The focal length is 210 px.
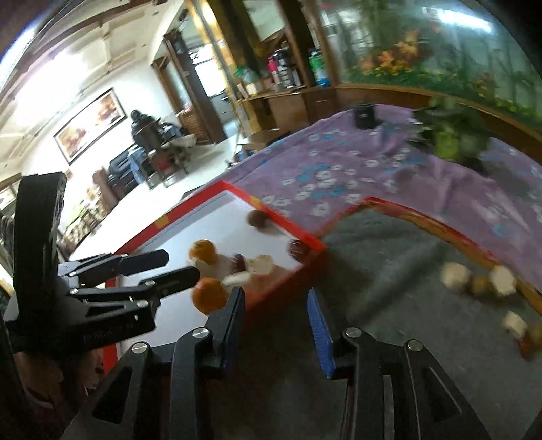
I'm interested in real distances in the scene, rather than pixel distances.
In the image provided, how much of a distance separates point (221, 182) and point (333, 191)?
0.651ft

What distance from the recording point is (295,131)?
151.4 cm

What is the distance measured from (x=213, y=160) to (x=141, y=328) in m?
3.017

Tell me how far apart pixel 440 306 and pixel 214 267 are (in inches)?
9.27

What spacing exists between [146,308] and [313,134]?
0.481 metres

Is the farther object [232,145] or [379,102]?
[232,145]

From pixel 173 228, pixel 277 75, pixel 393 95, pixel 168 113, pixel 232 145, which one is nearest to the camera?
pixel 173 228

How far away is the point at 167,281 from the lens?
0.449 feet

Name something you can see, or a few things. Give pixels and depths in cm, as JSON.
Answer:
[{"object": "grey-lined tray", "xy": [390, 258], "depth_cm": 18.0}]

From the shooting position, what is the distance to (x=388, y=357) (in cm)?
6.1

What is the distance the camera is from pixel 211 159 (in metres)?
2.830

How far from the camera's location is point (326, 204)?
0.270m

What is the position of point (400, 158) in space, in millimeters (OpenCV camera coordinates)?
(220, -143, 293)

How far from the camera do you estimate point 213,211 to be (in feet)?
1.087

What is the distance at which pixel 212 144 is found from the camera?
11.394 feet

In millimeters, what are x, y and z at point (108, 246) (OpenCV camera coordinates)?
(-2205, 83, 2152)

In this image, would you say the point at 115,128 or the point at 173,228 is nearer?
the point at 173,228

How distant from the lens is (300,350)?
150mm
